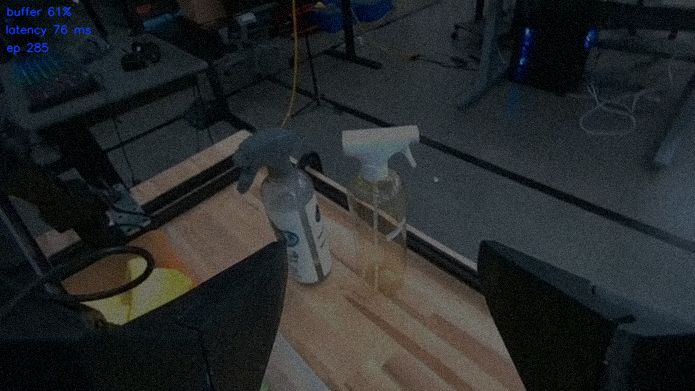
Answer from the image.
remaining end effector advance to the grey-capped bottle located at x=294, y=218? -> around 33.3cm
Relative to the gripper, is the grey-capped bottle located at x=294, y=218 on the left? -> yes
